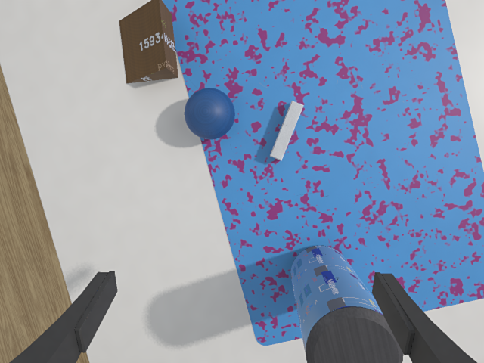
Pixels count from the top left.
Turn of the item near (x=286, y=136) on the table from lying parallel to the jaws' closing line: 69 deg
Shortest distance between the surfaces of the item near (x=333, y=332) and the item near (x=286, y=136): 8.3cm
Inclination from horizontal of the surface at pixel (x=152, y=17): 38 deg
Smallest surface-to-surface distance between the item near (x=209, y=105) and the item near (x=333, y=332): 12.5cm
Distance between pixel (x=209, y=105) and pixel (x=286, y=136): 7.1cm
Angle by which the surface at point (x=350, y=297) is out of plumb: 0 deg
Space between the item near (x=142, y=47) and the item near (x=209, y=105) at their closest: 2.6cm
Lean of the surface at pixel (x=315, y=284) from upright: 0 deg
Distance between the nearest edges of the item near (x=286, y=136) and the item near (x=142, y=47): 10.3cm
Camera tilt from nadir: 6 deg
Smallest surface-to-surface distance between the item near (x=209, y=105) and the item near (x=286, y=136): 3.9cm
